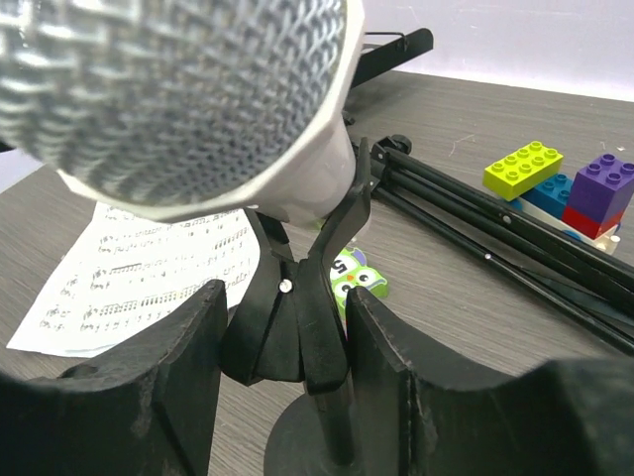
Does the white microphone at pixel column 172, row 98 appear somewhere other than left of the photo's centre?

No.

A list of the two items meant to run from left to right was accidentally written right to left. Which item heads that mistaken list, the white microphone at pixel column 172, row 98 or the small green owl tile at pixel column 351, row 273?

The small green owl tile.

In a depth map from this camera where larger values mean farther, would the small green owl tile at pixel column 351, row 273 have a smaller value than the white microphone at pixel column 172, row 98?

No.

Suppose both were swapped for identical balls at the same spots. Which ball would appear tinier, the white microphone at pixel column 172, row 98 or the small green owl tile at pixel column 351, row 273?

The small green owl tile.

